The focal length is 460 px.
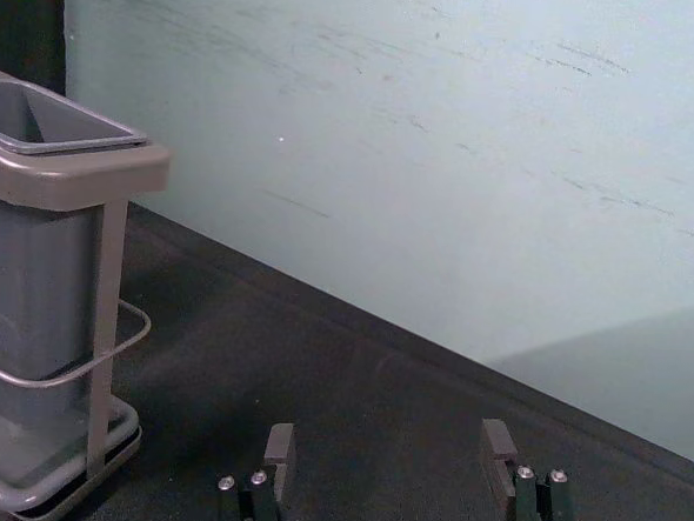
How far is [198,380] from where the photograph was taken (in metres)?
0.298

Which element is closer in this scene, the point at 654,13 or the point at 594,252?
the point at 654,13

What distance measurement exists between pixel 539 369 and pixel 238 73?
65.6cm

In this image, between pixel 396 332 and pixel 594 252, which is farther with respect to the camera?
pixel 594 252

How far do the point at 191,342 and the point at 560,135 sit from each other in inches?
20.70

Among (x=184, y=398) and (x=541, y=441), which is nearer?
(x=184, y=398)

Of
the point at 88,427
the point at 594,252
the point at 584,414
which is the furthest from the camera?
the point at 594,252

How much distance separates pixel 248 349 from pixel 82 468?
0.454ft

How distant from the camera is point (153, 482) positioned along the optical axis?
0.233m

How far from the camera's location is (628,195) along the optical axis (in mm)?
603

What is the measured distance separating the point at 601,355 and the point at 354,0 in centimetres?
62.1

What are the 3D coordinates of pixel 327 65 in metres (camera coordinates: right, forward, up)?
(-0.027, 0.658, 0.276)

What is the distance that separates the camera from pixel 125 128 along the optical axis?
175 millimetres

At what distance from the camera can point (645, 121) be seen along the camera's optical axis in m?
0.568

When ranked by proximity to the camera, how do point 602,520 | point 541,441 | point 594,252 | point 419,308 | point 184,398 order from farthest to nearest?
point 419,308
point 594,252
point 541,441
point 602,520
point 184,398

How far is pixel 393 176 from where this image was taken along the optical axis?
68.7 cm

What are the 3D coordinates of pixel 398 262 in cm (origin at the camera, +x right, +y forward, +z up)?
(8.1, 73.4, -0.4)

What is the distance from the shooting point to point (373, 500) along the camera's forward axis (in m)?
0.263

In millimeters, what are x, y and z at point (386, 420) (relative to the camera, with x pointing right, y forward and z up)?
(28, 320, -111)

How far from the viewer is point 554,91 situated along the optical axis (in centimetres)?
58.5

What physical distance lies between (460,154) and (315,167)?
0.720ft

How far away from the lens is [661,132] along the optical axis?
1.859 ft

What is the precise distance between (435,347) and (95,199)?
0.320 metres
